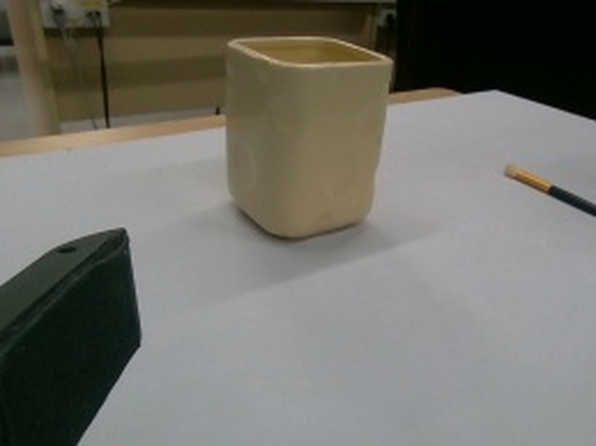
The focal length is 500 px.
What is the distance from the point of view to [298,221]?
312 mm

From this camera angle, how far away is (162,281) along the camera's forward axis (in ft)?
0.926

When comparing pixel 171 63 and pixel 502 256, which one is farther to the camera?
pixel 171 63

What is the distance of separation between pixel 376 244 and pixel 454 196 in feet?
0.364

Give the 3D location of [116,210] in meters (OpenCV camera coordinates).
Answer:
(-0.124, -0.008, 0.353)

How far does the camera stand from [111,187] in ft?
1.270

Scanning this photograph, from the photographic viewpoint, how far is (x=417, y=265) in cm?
30.9

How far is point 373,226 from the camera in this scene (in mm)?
351

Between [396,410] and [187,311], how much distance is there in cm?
11.6

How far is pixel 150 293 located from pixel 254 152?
0.337 feet

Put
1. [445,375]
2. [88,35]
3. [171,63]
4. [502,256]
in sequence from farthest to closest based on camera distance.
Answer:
[171,63], [88,35], [502,256], [445,375]

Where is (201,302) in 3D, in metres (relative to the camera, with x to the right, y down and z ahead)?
(-0.051, 0.042, 0.267)

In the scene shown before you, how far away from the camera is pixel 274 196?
307 mm

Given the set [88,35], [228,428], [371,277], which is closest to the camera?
[228,428]

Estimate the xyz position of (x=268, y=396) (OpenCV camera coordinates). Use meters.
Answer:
(-0.013, 0.074, 0.212)

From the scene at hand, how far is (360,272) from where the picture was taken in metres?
0.299

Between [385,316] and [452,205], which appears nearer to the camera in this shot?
[385,316]

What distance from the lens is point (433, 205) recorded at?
1.265 feet

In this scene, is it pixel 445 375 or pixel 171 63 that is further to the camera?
pixel 171 63

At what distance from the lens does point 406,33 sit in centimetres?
163.5

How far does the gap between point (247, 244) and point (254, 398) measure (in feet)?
0.417

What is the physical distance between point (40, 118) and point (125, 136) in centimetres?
137.2

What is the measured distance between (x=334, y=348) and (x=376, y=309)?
40 mm
